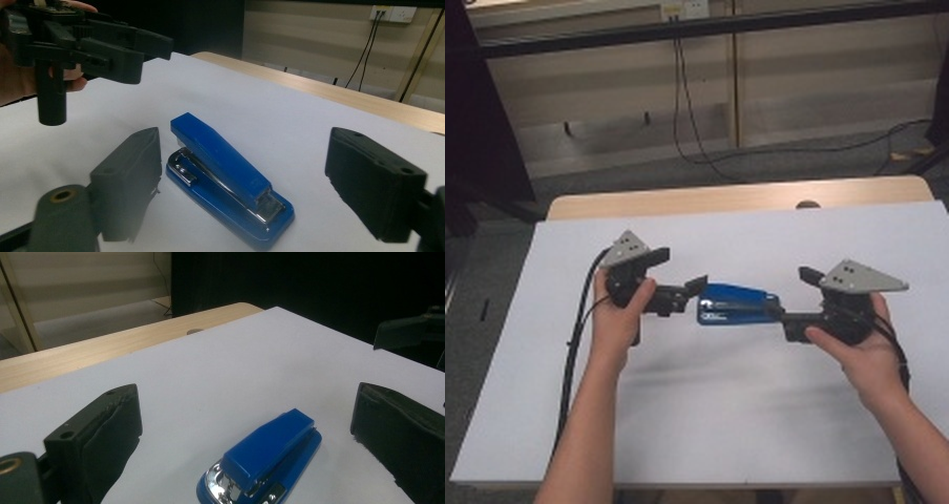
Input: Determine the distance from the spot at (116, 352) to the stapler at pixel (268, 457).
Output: The distance is about 29.2 cm.
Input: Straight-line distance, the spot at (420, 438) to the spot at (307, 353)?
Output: That's roughly 35.4 cm.
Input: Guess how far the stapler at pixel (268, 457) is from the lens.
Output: Looks like 14.9 cm.
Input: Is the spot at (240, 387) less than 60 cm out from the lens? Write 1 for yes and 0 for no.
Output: 1
